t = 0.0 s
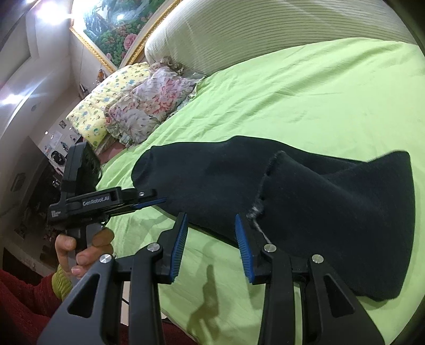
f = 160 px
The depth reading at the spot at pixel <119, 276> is 6.1 centimetres.
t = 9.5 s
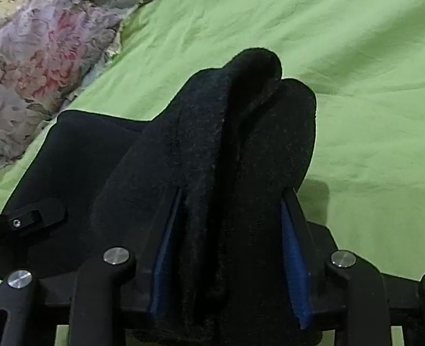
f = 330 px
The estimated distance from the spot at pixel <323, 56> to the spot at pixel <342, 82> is 2.9 centimetres.
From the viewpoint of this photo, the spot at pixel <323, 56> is 23.1 centimetres away.
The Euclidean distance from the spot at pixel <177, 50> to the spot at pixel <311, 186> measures 27.2 centimetres.
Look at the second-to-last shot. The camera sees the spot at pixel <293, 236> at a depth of 12.4 centimetres.
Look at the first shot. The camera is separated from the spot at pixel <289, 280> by 5.4 centimetres.
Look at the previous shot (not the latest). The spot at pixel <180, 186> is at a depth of 26.5 centimetres.
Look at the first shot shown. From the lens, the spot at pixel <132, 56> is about 86.3 centimetres away.
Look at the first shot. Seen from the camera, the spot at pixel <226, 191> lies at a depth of 20.9 centimetres.
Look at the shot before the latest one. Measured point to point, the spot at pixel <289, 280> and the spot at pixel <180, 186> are 22.9 centimetres apart.
